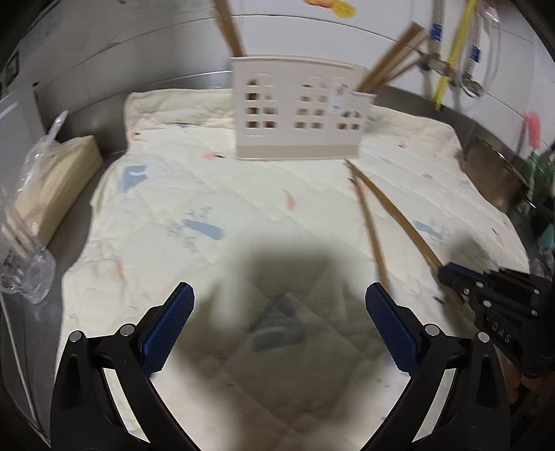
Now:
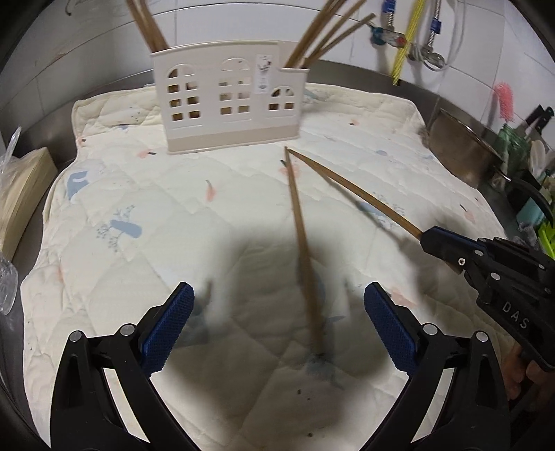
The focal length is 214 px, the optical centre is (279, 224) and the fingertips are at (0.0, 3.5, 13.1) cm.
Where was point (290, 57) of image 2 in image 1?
[362, 82]
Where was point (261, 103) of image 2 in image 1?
[332, 122]
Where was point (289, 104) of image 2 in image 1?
[355, 125]
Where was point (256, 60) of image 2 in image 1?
[333, 81]
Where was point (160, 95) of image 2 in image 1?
[236, 100]
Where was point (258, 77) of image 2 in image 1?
[333, 98]
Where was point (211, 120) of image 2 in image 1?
[285, 132]
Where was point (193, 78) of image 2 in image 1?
[272, 89]
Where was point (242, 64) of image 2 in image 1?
[321, 83]
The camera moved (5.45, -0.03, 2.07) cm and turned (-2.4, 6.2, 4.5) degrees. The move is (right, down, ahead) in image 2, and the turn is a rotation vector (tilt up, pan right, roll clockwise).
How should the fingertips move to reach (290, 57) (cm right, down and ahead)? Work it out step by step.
In image 1: (362, 82)
Lens distortion: too large to triangulate
Estimated depth ~ 19.6 cm
Right of the camera ~ 1.3 cm
Down from the camera ~ -19.8 cm
Offset = (right, down, depth) - fingertips = (1.3, -19.8, 19.6) - (0.0, 3.5, 13.1) = (1.3, -23.3, 6.5) cm
Between the fingers? no
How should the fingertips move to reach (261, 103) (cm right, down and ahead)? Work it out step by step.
In image 1: (332, 122)
Lens distortion: too large to triangulate
Estimated depth ~ 23.6 cm
Right of the camera ~ -2.3 cm
Down from the camera ~ -15.1 cm
Offset = (right, down, depth) - fingertips = (-2.3, -15.1, 23.6) - (0.0, 3.5, 13.1) = (-2.3, -18.6, 10.5) cm
Between the fingers? no
